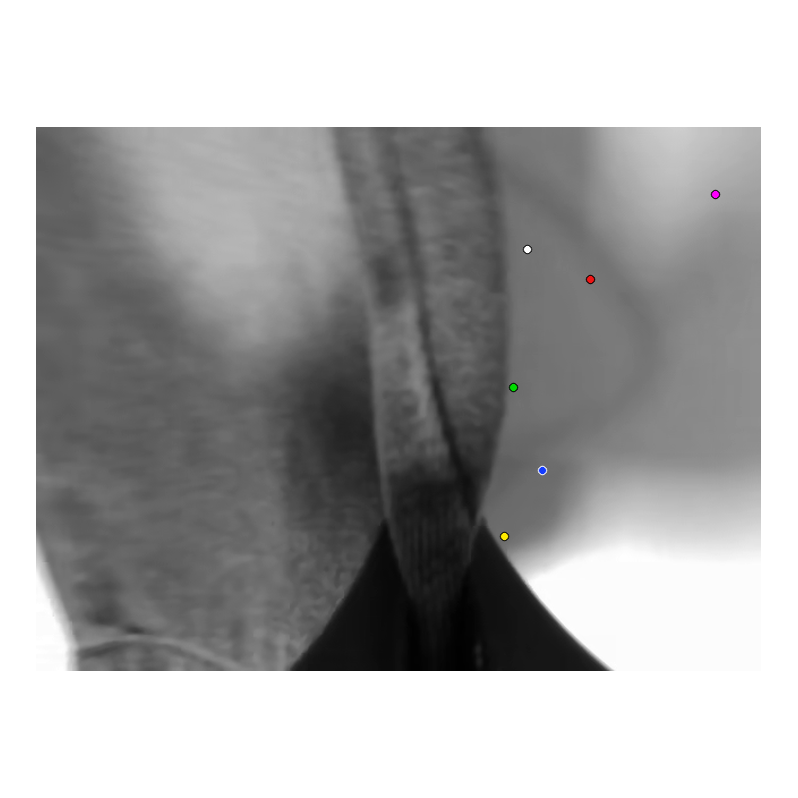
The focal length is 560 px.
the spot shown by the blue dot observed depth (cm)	13
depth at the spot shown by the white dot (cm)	13
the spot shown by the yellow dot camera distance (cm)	14
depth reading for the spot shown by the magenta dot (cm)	12
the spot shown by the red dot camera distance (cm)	13
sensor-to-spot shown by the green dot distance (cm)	13
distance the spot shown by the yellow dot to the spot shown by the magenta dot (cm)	9
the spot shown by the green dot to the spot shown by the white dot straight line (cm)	3
